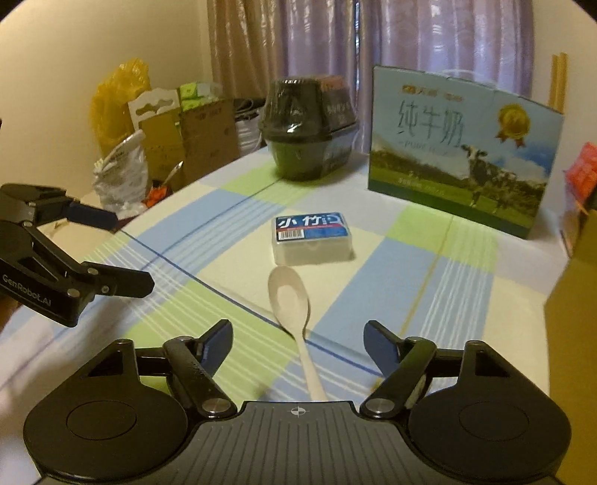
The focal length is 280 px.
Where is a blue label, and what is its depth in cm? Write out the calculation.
Location: (324, 229)
Edge pixels: (276, 229), (345, 224)
Apparent size = √((345 − 276)² + (229 − 224)²) = 69 px
Physical size ≈ 7.7 cm
Distance from the camera = focal length × physical size ÷ apparent size = 280 × 7.7 ÷ 69 = 31.2 cm
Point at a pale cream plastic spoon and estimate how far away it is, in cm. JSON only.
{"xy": [295, 317], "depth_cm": 24.3}
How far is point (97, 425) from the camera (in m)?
0.040
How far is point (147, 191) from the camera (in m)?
1.012
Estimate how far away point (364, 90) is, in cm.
114.6
